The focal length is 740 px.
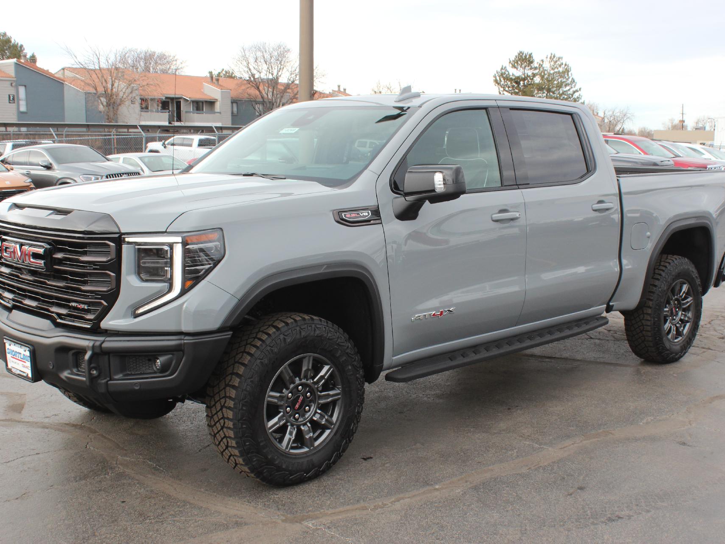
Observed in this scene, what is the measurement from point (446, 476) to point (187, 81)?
79.6 m

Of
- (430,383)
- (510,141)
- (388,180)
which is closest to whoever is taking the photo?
(388,180)

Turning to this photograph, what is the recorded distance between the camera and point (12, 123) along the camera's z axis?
115 feet

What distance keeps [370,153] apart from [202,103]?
77.0 meters

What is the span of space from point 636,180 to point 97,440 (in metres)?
4.14

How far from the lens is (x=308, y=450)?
12.6 ft

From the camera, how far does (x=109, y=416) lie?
4.86 m

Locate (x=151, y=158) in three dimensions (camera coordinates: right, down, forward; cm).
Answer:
(-597, -321, 2109)

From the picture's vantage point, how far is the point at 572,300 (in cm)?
512

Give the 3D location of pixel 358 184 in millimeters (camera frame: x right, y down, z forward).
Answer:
(-20, -469, 3973)

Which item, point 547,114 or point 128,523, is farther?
point 547,114

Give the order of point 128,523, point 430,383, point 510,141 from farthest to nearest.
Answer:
point 430,383, point 510,141, point 128,523

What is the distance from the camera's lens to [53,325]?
141 inches

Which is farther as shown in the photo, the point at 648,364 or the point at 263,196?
the point at 648,364

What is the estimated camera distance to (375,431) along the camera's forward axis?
4.65 metres

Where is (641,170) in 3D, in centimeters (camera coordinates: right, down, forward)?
(240, -88, 636)

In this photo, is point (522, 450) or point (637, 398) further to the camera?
point (637, 398)

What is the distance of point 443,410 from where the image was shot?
5043 mm

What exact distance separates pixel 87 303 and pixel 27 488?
1120mm

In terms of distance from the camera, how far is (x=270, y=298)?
397 centimetres

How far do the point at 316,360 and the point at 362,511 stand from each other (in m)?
0.79

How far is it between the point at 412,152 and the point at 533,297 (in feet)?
4.26

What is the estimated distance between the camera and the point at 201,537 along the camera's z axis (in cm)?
333
